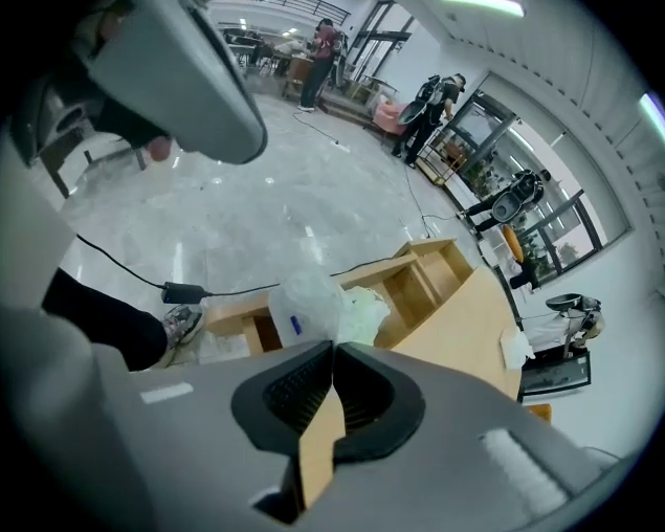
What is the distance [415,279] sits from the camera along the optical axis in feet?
1.088

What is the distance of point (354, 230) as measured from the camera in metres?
0.906

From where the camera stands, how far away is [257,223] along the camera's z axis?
0.683 metres

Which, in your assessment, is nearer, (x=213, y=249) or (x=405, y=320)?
(x=405, y=320)

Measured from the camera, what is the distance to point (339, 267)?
2.457 ft

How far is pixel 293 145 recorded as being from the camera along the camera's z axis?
44.57 inches

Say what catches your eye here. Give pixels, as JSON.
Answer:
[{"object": "white bag", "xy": [312, 305]}]

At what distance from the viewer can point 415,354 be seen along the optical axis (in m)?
0.180

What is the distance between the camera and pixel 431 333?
0.207 meters

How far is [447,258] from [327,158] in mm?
1214

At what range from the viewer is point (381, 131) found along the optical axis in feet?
8.058

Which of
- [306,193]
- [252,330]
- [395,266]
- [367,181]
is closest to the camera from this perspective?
[252,330]

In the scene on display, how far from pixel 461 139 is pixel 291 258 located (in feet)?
12.359

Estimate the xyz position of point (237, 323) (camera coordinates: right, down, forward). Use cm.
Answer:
(-11.6, 7.0, 17.2)

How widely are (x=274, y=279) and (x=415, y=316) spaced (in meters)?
0.501

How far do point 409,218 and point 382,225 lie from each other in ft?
1.382

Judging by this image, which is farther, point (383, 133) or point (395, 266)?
point (383, 133)

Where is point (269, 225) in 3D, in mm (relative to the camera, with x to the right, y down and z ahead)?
(-294, -188, 703)
